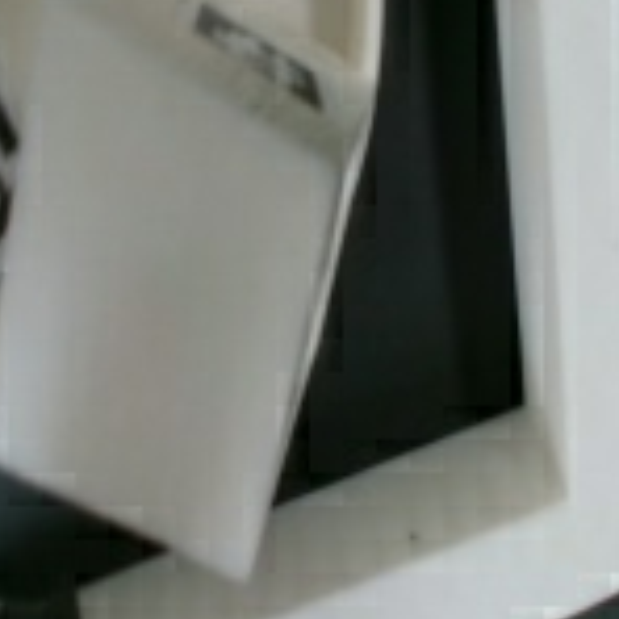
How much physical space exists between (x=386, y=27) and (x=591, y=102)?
5.1cm

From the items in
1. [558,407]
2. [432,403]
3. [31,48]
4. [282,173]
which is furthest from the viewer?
[432,403]

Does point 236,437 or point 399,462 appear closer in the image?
point 236,437

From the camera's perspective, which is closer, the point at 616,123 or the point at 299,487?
the point at 616,123

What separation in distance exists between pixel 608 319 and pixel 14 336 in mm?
128

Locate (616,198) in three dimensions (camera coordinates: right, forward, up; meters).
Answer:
(0.069, 0.147, 0.014)

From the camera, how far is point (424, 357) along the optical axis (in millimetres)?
187

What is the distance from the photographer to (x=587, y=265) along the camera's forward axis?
0.494ft

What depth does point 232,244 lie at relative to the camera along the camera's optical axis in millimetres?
79

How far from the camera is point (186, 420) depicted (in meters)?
0.08

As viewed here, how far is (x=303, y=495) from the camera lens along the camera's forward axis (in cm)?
19.2

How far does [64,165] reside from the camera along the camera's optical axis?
7.6cm

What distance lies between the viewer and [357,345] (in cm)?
18.4

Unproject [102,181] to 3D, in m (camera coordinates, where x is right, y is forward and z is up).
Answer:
(-0.024, 0.077, 0.008)

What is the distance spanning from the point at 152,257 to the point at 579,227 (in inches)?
4.16

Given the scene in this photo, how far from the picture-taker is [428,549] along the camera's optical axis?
0.543 feet

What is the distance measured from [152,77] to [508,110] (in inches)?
4.69

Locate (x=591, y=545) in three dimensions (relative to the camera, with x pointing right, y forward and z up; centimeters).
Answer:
(7.1, 16.7, -3.4)

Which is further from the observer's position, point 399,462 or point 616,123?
point 399,462

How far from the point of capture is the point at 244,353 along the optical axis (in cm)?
8.2

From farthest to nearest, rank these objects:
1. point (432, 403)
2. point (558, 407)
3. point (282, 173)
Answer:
point (432, 403) > point (558, 407) > point (282, 173)

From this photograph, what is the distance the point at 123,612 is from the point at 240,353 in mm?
117

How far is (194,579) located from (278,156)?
0.12m
